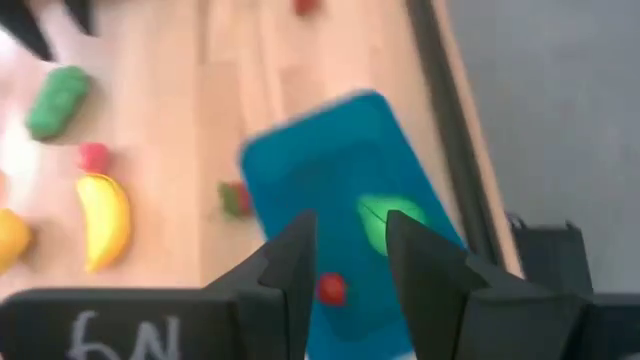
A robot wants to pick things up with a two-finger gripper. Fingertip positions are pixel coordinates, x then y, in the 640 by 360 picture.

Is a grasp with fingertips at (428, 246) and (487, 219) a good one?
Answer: No

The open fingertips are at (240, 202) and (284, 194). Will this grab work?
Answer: Yes

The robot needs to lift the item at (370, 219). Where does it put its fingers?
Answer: [[321, 96], [335, 158]]

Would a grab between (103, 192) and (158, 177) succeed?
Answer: No

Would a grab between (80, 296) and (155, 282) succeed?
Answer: No

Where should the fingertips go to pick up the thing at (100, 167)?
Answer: [[76, 210], [143, 175]]

